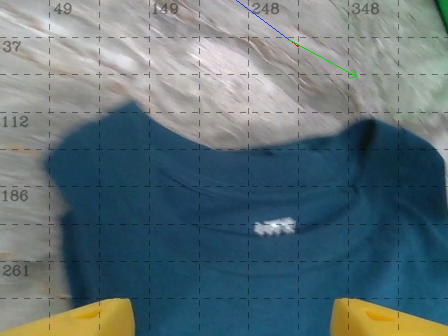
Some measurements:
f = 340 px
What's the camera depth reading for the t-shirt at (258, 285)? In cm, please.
About 18.3 cm
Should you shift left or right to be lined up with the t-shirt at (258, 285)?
Right
